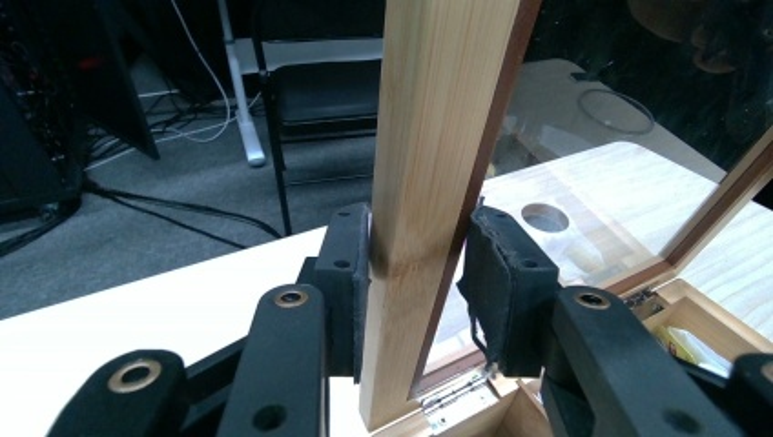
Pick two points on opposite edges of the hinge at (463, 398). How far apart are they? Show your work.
True size ≈ 3.6 cm
Opposite edges: (426, 419), (487, 385)
Apparent size = √((487 − 426)² + (419 − 385)²) = 70 px
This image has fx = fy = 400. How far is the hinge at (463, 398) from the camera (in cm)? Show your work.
Distance = focal length × true size ÷ apparent size = 400 × 3.6 ÷ 70 = 20.6 cm
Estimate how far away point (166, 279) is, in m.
0.34
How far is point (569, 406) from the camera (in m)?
0.07
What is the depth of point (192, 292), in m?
0.33
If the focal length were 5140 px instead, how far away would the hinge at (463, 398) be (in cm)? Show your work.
Distance = focal length × true size ÷ apparent size = 5140 × 3.6 ÷ 70 = 264.3 cm
